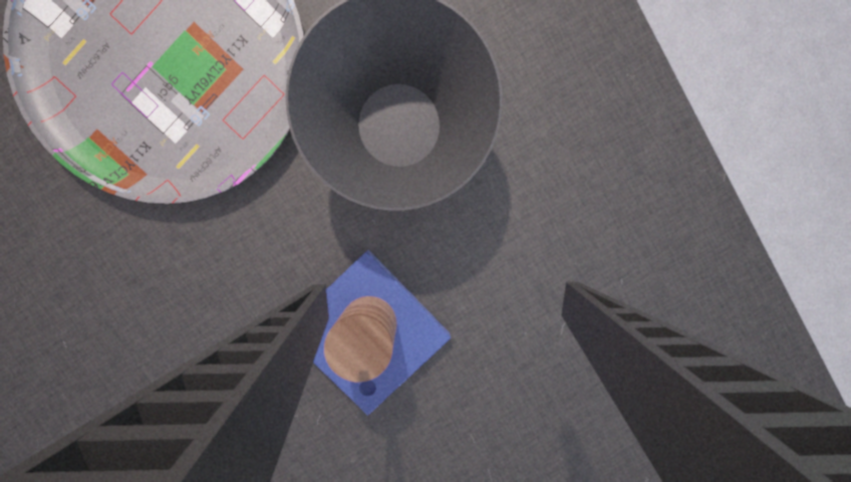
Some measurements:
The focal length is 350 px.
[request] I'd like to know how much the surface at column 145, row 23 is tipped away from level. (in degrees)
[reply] Approx. 0 degrees
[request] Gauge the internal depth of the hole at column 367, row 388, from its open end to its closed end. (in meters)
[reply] Approx. 0.004 meters
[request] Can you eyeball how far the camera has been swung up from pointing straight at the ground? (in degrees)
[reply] Approx. 5 degrees
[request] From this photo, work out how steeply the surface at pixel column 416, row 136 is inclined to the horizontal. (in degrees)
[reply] Approx. 0 degrees
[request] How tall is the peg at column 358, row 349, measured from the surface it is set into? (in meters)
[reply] Approx. 0.038 meters
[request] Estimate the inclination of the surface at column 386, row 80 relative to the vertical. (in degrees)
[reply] Approx. 33 degrees
